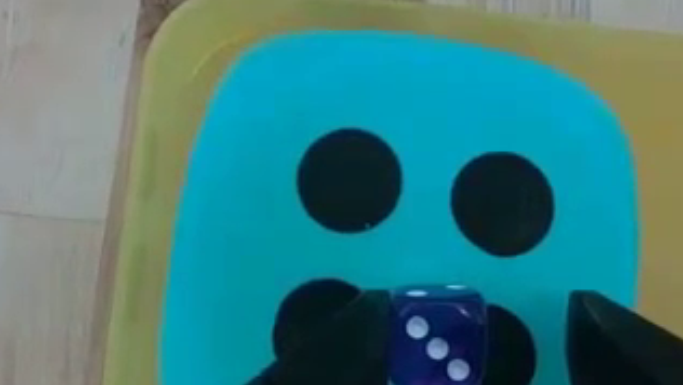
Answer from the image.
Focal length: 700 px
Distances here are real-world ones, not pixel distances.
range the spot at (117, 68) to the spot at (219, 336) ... 11.6 cm
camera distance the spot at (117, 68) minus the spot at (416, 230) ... 9.1 cm
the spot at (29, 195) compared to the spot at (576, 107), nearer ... the spot at (576, 107)
